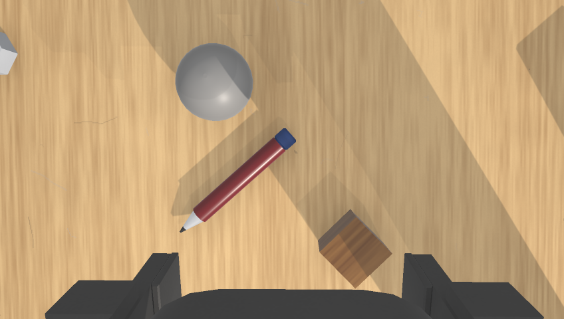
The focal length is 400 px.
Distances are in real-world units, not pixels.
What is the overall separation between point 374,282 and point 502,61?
0.153 meters

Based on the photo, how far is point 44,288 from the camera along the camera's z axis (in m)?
0.254

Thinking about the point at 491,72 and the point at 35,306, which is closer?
the point at 491,72

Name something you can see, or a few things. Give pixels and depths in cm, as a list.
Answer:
- marker (240, 179): 23.3 cm
- ball (213, 82): 20.1 cm
- block (353, 248): 21.4 cm

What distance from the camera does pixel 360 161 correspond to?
0.787 feet

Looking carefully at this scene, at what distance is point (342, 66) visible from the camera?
0.239 metres

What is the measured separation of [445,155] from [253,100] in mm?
121

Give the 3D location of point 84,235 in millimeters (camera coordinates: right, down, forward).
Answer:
(-125, 48, 251)

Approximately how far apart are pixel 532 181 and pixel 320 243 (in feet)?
0.430

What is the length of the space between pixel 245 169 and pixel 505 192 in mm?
156

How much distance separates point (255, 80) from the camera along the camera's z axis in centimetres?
24.2

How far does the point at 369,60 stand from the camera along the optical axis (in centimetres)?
23.8

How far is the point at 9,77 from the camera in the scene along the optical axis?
251 mm

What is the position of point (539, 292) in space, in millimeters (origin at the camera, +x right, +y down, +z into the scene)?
(154, 79, 236)

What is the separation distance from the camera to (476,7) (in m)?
0.234

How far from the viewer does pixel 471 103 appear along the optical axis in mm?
235
